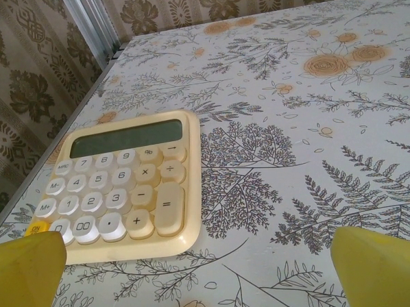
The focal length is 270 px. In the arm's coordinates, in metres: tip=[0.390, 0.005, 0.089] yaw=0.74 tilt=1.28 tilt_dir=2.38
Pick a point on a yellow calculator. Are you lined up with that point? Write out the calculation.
Yellow calculator: at (125, 186)
Where the gripper would land if lowered vertically: (229, 305)
Error right in the image: about -0.063 m
Error up in the image: about 0.072 m
Image right, in the arm's axes = (cos(yaw), sin(yaw)) = (cos(0.74), sin(0.74)) = (0.738, 0.674)
Image up, in the arm's axes = (-sin(yaw), cos(yaw)) = (-0.674, 0.738)
Move = error right * image right + error up * image up = -0.063 * (0.738, 0.674) + 0.072 * (-0.674, 0.738) = (-0.095, 0.011) m
Goal = tip + move = (0.390, 0.005) + (-0.095, 0.011) = (0.295, 0.016) m
Length of the move = sqrt((-0.095)^2 + 0.011^2) = 0.096 m
Lined up (within 0.02 m)? 0.096 >= 0.02, so no
